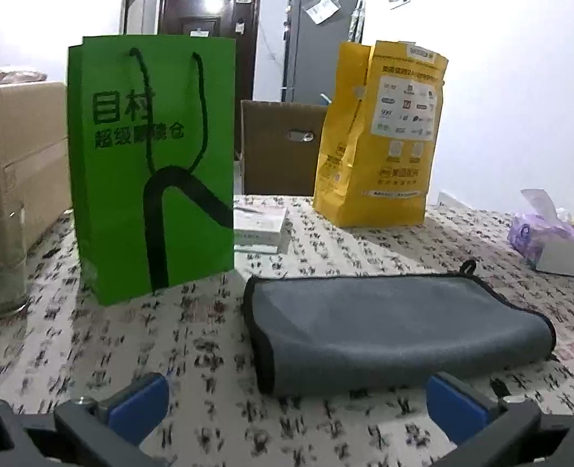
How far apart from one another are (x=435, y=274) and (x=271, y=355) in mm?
287

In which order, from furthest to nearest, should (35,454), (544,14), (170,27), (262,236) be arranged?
(170,27)
(544,14)
(262,236)
(35,454)

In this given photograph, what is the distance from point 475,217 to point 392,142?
1.114 feet

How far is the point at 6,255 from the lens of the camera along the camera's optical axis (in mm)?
348

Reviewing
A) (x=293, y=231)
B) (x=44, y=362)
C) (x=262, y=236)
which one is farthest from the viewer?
(x=293, y=231)

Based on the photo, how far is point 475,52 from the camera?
140.3 centimetres

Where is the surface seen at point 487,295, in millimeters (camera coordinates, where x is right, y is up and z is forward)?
(235, -68, 432)

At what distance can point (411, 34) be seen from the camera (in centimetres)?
202.6

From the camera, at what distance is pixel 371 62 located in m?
0.58

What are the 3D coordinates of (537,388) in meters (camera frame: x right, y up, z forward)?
(0.229, -0.135, 0.298)

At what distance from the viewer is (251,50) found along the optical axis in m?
4.31

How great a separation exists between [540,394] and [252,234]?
1.334 ft

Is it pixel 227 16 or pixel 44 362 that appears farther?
pixel 227 16

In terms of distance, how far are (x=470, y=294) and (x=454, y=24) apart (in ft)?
5.25

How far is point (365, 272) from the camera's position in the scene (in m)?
0.50

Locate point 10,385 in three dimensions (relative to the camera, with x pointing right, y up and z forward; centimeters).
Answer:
(-22.9, -11.7, 25.9)

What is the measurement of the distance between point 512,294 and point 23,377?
1.829 feet

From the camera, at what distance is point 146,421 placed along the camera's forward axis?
112 millimetres

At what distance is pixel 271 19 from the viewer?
422.8 cm

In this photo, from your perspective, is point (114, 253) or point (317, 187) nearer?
point (114, 253)

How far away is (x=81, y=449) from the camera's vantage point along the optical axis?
6.8 centimetres

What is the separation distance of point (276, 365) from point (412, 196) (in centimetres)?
47.9

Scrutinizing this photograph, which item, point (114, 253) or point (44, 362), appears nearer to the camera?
point (44, 362)
